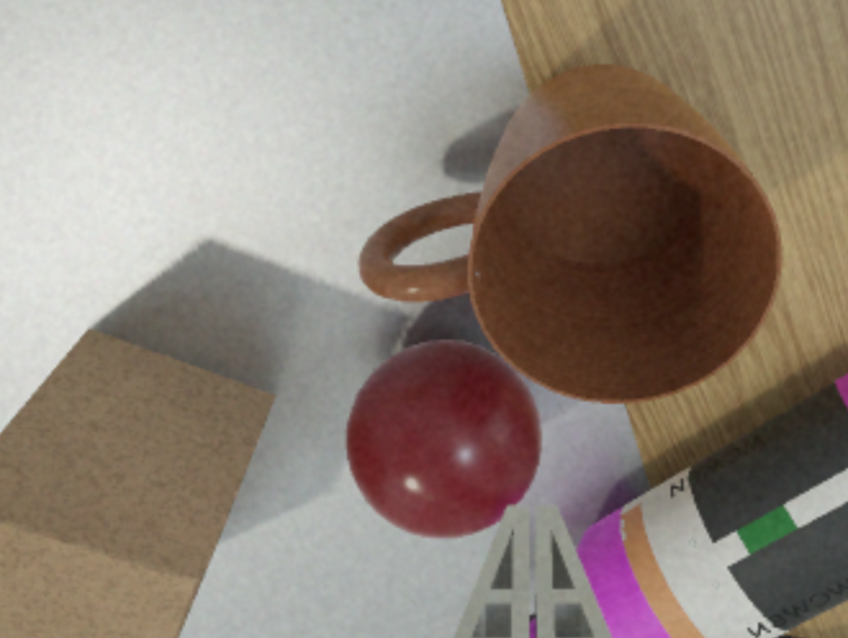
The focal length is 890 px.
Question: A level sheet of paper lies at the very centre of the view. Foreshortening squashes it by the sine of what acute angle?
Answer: 60°

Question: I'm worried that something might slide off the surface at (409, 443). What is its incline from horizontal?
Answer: 37°

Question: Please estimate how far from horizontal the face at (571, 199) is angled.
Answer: 0°

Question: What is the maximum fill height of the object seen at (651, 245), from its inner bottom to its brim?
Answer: 0.072 m

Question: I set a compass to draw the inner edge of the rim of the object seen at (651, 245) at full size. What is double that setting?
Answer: 0.076 m

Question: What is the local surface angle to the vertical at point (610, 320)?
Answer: 5°

